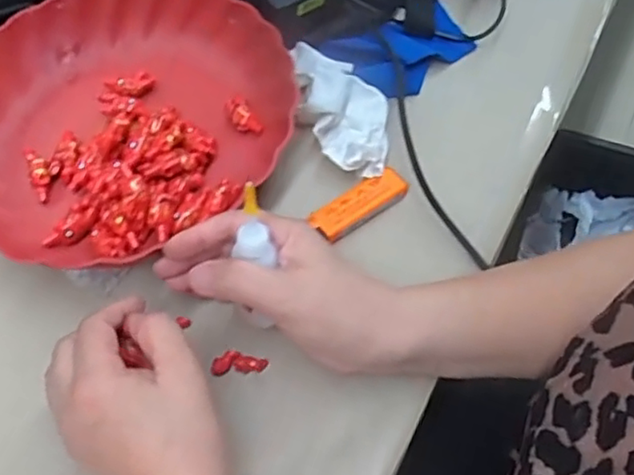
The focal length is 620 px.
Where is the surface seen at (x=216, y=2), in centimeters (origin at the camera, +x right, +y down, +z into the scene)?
(-7.8, -18.3, 46.6)

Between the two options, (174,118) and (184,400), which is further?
(174,118)

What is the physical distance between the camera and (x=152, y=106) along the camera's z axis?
0.46m

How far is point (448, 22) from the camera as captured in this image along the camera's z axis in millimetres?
510

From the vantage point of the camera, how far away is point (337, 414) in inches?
14.38

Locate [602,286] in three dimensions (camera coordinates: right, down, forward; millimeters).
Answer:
(158, 26, 351)

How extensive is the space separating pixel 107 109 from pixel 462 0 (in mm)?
302

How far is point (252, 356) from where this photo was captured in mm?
370

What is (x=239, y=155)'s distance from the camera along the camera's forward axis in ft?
1.48

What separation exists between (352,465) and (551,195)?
1006 mm

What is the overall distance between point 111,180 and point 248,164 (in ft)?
0.32

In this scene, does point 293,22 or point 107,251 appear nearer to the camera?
point 107,251

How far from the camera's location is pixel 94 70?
19.27 inches

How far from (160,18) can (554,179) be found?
0.93 meters

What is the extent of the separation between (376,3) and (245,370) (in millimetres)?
314

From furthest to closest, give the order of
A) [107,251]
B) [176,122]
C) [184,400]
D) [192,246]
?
[176,122], [107,251], [192,246], [184,400]

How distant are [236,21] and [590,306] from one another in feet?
1.04

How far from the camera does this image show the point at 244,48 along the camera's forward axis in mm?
463

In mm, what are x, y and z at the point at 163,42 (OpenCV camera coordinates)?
(-126, -159, 489)

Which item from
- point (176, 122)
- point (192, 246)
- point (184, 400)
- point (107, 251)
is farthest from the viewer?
point (176, 122)

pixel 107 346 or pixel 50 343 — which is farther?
pixel 50 343

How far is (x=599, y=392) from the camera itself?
0.825 feet

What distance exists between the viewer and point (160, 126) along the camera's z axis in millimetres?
439
